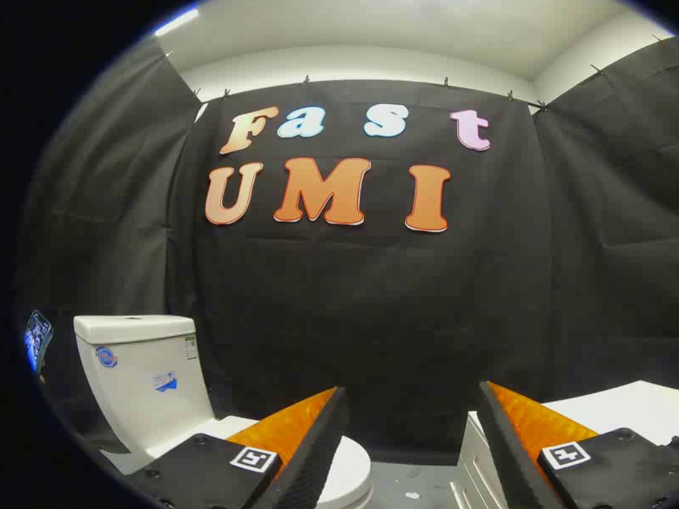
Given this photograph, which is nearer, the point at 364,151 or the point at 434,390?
the point at 434,390

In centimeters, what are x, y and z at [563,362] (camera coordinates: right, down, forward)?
(90.7, 51.4, 77.8)

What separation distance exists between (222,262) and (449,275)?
40.10 inches

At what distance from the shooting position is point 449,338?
96.7cm

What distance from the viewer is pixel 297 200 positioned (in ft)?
3.88

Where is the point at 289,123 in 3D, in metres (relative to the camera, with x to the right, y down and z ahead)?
(-0.310, -0.782, 1.294)

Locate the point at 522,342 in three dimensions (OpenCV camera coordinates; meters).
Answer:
(0.734, 0.412, 0.892)

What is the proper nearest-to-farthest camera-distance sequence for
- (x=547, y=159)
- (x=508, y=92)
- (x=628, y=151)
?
1. (x=628, y=151)
2. (x=547, y=159)
3. (x=508, y=92)

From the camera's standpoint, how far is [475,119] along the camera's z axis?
109.9 centimetres

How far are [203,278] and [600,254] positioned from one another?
5.790 ft

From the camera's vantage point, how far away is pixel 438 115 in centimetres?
114.0

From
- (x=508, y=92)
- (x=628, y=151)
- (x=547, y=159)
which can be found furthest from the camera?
(x=508, y=92)

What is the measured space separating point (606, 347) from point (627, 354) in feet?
0.35

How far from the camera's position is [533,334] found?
88.4 cm

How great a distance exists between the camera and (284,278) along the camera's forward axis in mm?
1141

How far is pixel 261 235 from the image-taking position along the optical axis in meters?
1.20

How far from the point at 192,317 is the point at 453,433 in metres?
1.40

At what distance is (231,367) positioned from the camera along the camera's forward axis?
3.806ft

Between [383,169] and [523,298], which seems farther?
[383,169]

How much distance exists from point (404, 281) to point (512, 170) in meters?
0.77

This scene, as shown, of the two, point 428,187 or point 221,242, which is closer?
point 428,187

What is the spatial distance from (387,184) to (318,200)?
0.30 m

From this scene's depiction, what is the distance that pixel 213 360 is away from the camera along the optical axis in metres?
1.20
